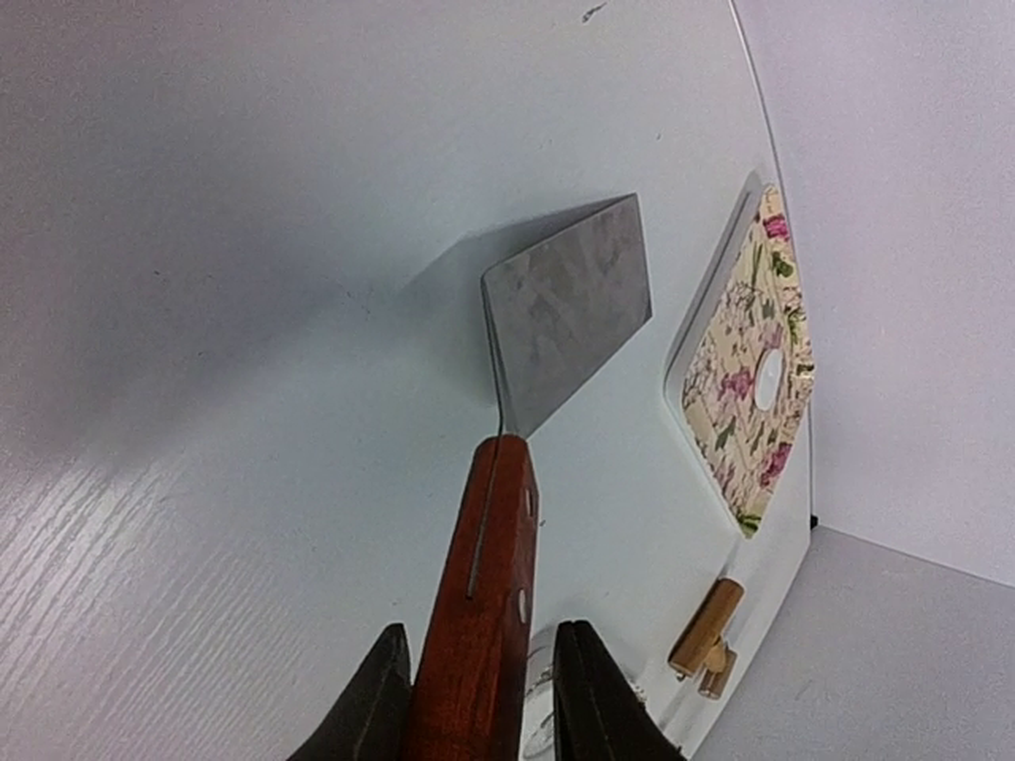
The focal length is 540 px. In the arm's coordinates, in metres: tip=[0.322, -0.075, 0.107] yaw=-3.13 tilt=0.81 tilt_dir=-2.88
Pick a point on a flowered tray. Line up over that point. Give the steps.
Flowered tray: at (755, 336)
Going straight down, the gripper lands at: (495, 644)
Error right in the image ≈ 0.386 m
Error up in the image ≈ -0.008 m, ignoring height (the point only appears above the landing spot because of the viewpoint)
Image right, in the arm's axes = (cos(yaw), sin(yaw)) = (cos(-3.13), sin(-3.13)) = (-1.000, -0.012)
Image up, in the arm's axes = (-sin(yaw), cos(yaw)) = (0.012, -1.000)
Move = error right × image right + error up × image up = 0.386 × (-1.000, -0.012) + (-0.008) × (0.012, -1.000) = (-0.386, 0.003) m
Target = tip + move = (0.322, -0.075) + (-0.386, 0.003) = (-0.064, -0.072) m
Length of the move = √((-0.386)² + 0.003²) = 0.386 m
Already lined up (within 0.02 m)? 0.386 ≥ 0.02, so no
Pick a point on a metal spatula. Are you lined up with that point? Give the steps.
Metal spatula: at (565, 302)
Going straight down, the gripper lands at: (495, 644)
Error right in the image ≈ 0.140 m
Error up in the image ≈ 0.040 m
Image right, in the arm's axes = (cos(yaw), sin(yaw)) = (cos(-3.13), sin(-3.13)) = (-1.000, -0.012)
Image up, in the arm's axes = (-sin(yaw), cos(yaw)) = (0.012, -1.000)
Move = error right × image right + error up × image up = 0.140 × (-1.000, -0.012) + 0.040 × (0.012, -1.000) = (-0.140, -0.042) m
Target = tip + move = (0.322, -0.075) + (-0.140, -0.042) = (0.182, -0.117) m
Length of the move = √((-0.140)² + (-0.042)²) = 0.146 m
Lined up (within 0.02 m)? 0.146 ≥ 0.02, so no
